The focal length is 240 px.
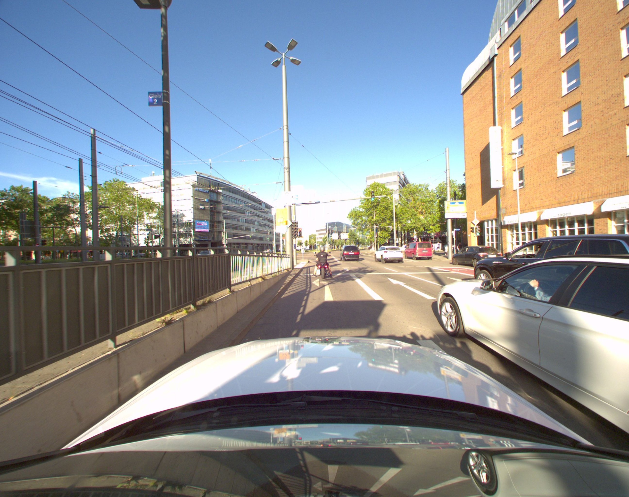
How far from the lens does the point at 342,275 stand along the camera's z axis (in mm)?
12683

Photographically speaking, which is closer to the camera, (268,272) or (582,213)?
(268,272)

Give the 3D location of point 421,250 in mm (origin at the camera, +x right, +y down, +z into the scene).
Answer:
(10678, 312, 24604)

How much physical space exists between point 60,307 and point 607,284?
4324mm

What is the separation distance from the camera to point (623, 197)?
1346cm

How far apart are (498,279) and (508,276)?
5.1 inches

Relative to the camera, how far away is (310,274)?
1331 cm

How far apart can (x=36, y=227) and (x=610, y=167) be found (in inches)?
2287

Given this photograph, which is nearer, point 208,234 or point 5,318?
point 5,318

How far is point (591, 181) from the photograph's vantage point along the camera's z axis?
15.1m

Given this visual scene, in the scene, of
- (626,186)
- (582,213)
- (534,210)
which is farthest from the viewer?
(534,210)

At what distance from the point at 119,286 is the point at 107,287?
0.11m

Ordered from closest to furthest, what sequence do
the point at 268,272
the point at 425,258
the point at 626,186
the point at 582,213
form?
the point at 268,272 → the point at 626,186 → the point at 582,213 → the point at 425,258

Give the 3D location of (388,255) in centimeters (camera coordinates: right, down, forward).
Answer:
(610, 77, 2070)

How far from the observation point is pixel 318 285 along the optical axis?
9.20m

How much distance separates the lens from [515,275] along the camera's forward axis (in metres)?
2.82

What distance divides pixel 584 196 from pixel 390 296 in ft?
59.6

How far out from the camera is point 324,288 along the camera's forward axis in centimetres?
858

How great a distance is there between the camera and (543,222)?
18487mm

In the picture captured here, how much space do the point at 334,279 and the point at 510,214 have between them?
67.5ft

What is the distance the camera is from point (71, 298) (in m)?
1.91

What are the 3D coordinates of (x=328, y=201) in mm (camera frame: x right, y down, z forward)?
(824, -3976, 20805)

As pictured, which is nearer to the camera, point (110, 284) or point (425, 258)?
point (110, 284)
